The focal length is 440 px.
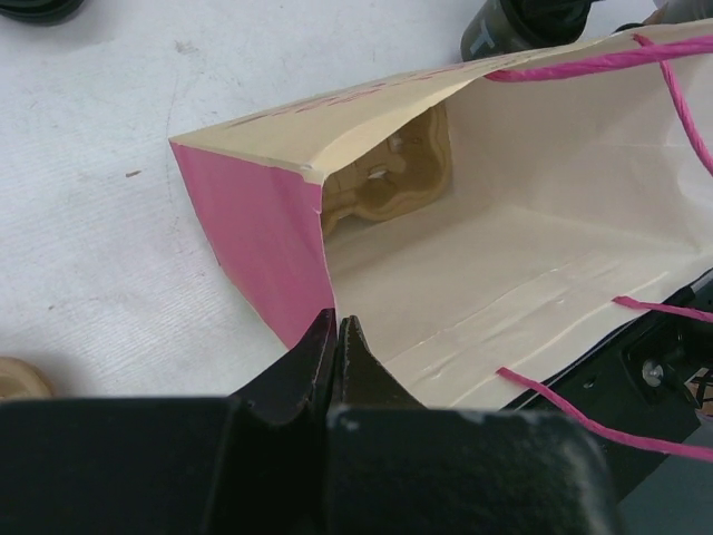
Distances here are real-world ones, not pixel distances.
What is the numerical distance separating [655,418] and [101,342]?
0.561m

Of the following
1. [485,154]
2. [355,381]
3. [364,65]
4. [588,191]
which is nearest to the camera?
[355,381]

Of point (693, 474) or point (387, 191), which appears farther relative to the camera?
point (693, 474)

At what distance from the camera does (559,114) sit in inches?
10.58

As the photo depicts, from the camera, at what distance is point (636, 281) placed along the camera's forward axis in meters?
0.230

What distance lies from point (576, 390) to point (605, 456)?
75mm

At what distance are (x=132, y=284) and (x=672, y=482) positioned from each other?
586 millimetres

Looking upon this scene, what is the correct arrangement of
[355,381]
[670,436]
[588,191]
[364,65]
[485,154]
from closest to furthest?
[355,381] < [588,191] < [485,154] < [364,65] < [670,436]

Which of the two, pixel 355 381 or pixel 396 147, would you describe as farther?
pixel 396 147

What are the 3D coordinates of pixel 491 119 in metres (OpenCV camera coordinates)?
(0.100, -0.111, 0.317)

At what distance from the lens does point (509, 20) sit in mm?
378

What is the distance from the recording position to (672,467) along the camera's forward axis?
478 millimetres

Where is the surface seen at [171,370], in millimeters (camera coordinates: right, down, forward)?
(-146, 78, 348)

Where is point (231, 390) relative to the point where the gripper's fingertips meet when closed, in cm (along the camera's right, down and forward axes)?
(-9.6, 8.0, 21.0)

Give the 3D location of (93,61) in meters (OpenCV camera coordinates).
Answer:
(-0.223, -0.180, 0.370)

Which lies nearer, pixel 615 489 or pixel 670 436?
pixel 615 489

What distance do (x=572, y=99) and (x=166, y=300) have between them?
1.064ft

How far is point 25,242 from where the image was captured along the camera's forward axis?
0.333 metres

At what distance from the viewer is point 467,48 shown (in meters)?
0.450

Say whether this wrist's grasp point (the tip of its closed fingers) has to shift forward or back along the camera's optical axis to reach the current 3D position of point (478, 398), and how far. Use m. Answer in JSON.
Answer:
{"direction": "forward", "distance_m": 0.045}

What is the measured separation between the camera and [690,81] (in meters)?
0.205

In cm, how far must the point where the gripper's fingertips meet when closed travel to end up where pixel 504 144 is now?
23.2

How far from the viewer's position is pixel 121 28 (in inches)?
15.03

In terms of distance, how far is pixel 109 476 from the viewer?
0.030 meters

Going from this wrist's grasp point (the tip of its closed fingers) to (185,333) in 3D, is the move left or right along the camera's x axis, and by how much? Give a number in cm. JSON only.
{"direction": "left", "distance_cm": 13.3}

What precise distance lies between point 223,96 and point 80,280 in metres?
0.201
